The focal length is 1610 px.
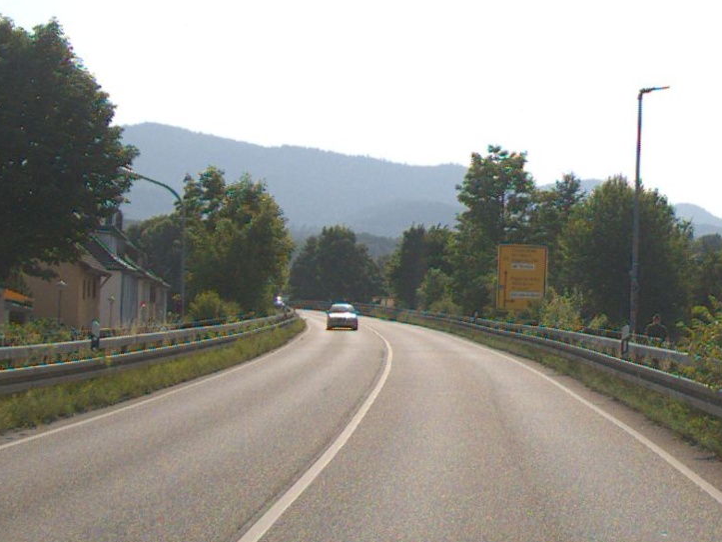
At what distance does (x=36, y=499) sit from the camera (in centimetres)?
1318

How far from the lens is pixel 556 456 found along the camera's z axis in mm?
16179

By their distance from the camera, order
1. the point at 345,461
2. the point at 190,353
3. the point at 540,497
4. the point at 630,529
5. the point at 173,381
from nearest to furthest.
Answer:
the point at 630,529 → the point at 540,497 → the point at 345,461 → the point at 173,381 → the point at 190,353

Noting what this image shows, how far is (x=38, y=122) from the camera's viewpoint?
5802 cm

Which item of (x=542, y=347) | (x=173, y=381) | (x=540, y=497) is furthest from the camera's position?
(x=542, y=347)

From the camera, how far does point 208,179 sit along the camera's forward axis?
7852 cm

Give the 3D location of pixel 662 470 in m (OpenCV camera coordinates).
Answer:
(2.80, 1.77, 14.77)

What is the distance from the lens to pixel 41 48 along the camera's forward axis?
5850 cm

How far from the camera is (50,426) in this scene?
2115 centimetres

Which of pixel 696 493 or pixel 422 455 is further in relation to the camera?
pixel 422 455

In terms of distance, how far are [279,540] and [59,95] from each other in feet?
165

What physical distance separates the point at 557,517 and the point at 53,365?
13365mm

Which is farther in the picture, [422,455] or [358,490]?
[422,455]

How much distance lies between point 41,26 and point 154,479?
46863 mm

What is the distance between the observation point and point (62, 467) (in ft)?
51.9

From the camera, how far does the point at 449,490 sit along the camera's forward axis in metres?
13.5

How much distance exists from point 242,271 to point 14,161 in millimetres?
16086

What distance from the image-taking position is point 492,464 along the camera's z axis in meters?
15.4

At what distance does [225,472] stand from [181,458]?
186 cm

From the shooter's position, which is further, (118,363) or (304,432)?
(118,363)

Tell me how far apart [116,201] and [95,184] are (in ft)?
4.29

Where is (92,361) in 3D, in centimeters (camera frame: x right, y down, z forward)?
(-431, 140, 2676)

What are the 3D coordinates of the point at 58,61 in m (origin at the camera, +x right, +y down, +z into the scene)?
(-10.58, -7.02, 58.63)
